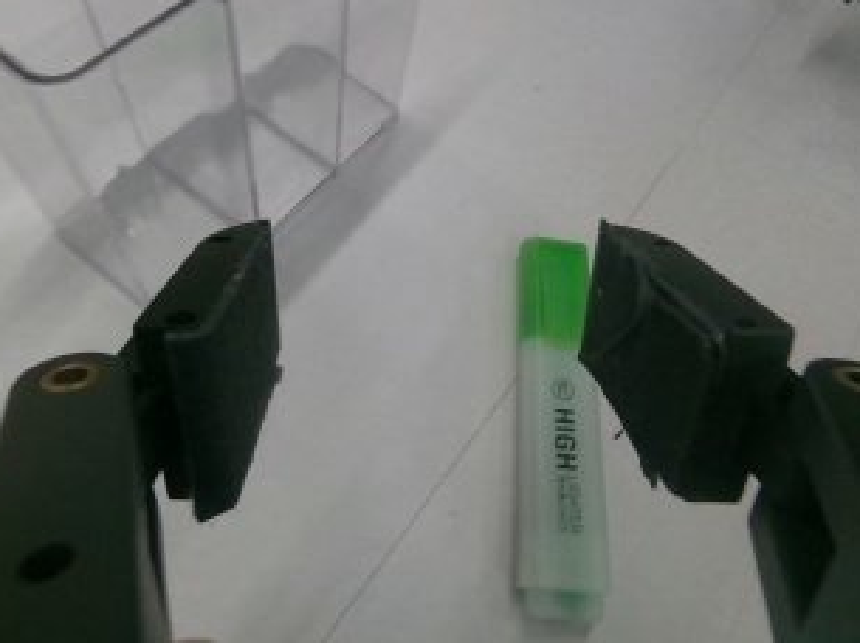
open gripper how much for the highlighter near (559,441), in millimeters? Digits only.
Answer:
24
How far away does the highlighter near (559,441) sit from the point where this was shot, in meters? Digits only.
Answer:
0.181
